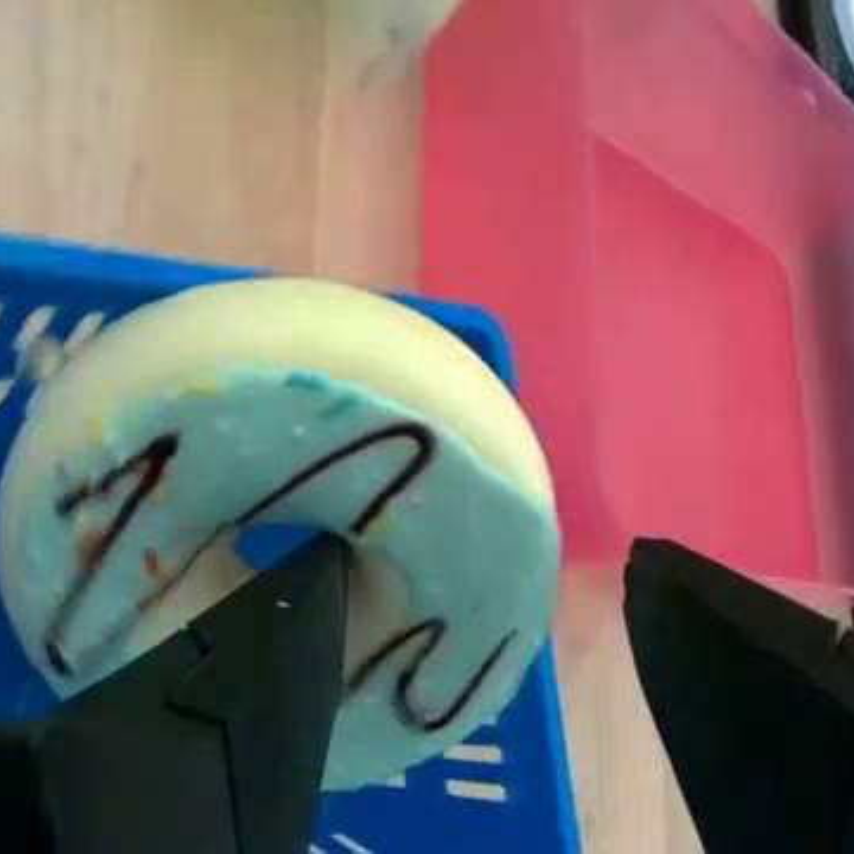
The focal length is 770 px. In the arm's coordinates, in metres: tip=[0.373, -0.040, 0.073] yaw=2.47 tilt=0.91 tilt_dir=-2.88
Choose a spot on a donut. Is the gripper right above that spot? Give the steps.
Donut: at (278, 513)
Spot straight below the gripper: (484, 561)
Error right in the image: about -0.029 m
Error up in the image: about 0.004 m
Image right, in the arm's axes = (cos(yaw), sin(yaw)) = (cos(2.47), sin(2.47)) = (-0.783, 0.622)
Image up, in the arm's axes = (-sin(yaw), cos(yaw)) = (-0.622, -0.783)
Move = error right * image right + error up * image up = -0.029 * (-0.783, 0.622) + 0.004 * (-0.622, -0.783) = (0.020, -0.021) m
Target = tip + move = (0.373, -0.040) + (0.020, -0.021) = (0.393, -0.061) m
Distance to move = sqrt(0.020^2 + (-0.021)^2) = 0.029 m
Lined up (within 0.02 m)? 0.029 >= 0.02, so no
